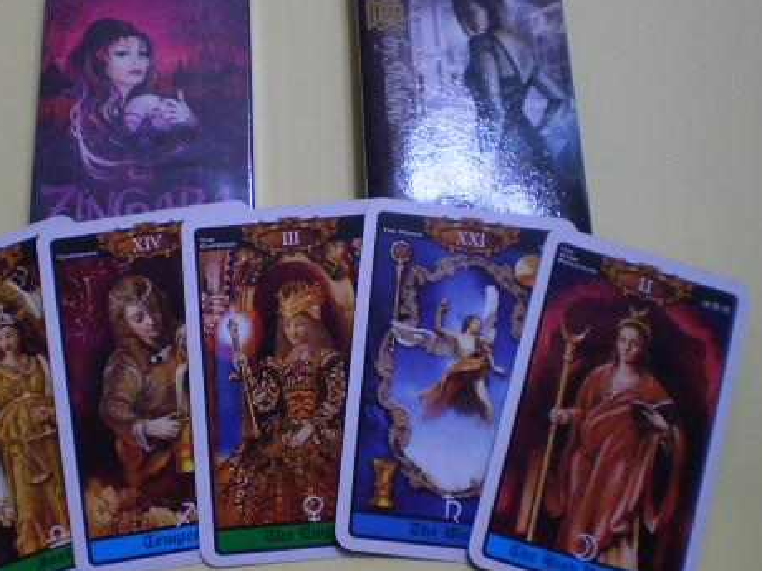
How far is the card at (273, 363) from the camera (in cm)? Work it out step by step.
Endpoints: (273, 208), (289, 561)
True size ~ 11.9 cm
Size in pixels = sqrt((289 - 273)**2 + (561 - 208)**2) = 353 px
Focal length ~ 1100 px
Depth = focal length * true size / size in pixels = 1100 * 11.9 / 353 = 37.1 cm
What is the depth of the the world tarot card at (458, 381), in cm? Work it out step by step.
Endpoints: (472, 211), (430, 559)
True size ~ 11.8 cm
Size in pixels = sqrt((472 - 430)**2 + (559 - 211)**2) = 351 px
Depth = focal length * true size / size in pixels = 1100 * 11.8 / 351 = 37.0 cm
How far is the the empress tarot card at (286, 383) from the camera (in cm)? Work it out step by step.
Endpoints: (279, 207), (279, 562)
True size ~ 11.9 cm
Size in pixels = 562 - 207 = 355 px
Depth = focal length * true size / size in pixels = 1100 * 11.9 / 355 = 36.9 cm
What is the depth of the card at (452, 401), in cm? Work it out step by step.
Endpoints: (470, 211), (431, 560)
True size ~ 11.9 cm
Size in pixels = sqrt((470 - 431)**2 + (560 - 211)**2) = 351 px
Depth = focal length * true size / size in pixels = 1100 * 11.9 / 351 = 37.3 cm
